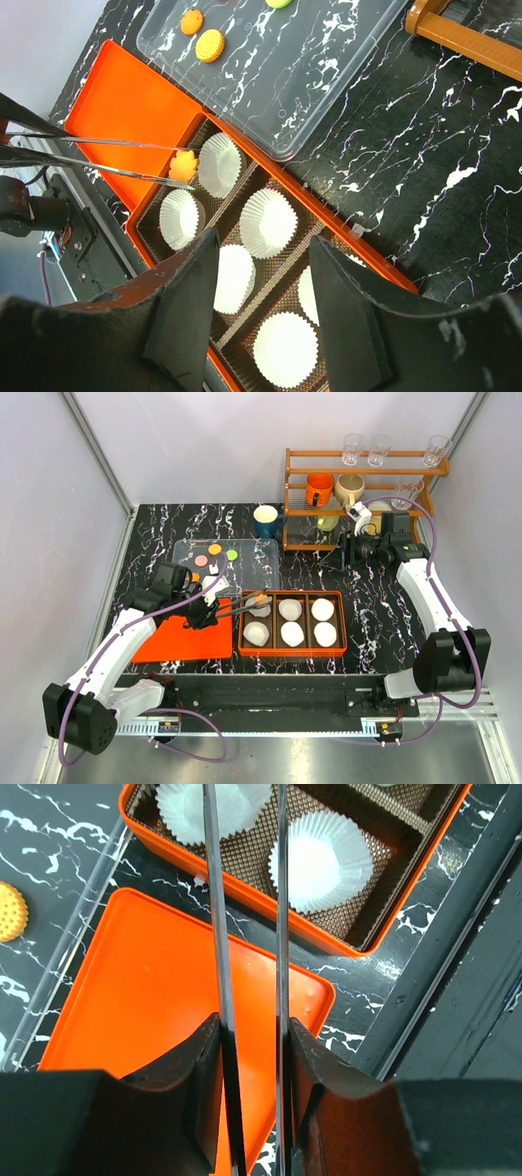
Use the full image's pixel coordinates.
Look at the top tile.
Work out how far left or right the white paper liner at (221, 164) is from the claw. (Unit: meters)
left 0.050
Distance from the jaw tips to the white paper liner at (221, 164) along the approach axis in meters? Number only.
0.211
